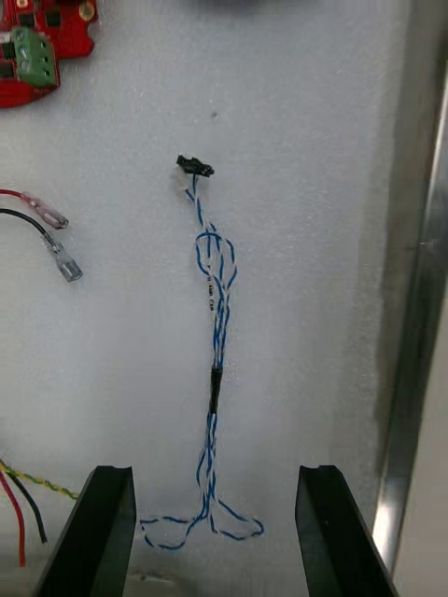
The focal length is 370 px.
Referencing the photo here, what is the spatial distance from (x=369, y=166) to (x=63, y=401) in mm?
169

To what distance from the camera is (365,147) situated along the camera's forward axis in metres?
0.149

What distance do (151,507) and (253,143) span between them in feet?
0.563

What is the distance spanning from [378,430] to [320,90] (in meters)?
0.148

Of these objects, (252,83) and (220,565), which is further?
(220,565)

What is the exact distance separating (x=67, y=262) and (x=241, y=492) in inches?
5.17

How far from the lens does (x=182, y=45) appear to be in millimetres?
148

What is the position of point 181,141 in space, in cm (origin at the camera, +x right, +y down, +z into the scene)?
(-1.4, -6.5, 15.3)

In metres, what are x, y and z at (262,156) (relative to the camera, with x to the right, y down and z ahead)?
(0.019, -0.059, 0.152)

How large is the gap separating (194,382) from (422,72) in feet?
0.506

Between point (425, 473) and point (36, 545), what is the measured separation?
18.8cm

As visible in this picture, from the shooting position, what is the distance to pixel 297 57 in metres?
0.147

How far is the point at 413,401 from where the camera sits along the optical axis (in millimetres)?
158

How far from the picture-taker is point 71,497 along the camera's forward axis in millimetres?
174

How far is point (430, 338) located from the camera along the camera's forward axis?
0.500ft

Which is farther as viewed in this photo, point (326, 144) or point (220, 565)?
point (220, 565)

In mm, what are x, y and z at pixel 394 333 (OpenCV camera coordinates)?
(77, 15, 158)

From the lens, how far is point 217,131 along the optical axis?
0.152 m

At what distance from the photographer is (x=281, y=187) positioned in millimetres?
153

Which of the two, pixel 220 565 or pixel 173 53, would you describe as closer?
pixel 173 53

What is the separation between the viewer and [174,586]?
16.7 cm
